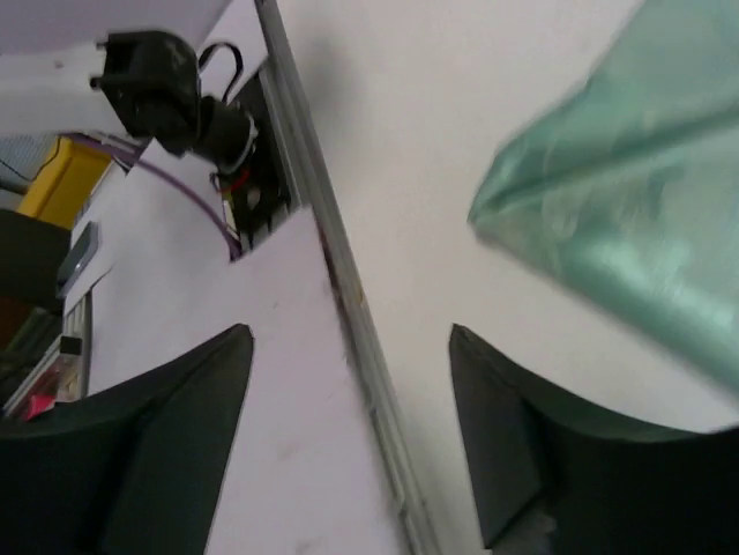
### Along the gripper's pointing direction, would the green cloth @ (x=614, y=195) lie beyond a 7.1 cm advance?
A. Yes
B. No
A

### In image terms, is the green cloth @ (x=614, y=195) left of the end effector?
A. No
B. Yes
A

